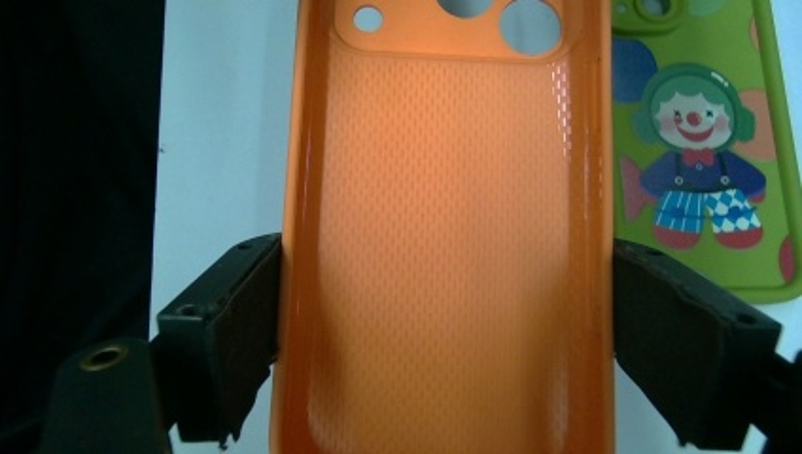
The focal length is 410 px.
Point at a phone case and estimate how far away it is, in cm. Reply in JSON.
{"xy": [708, 205], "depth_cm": 15.6}
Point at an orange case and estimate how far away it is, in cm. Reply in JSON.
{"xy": [447, 354], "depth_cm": 8.4}
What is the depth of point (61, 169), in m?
0.235
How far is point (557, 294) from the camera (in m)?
0.087
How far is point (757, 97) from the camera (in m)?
0.165
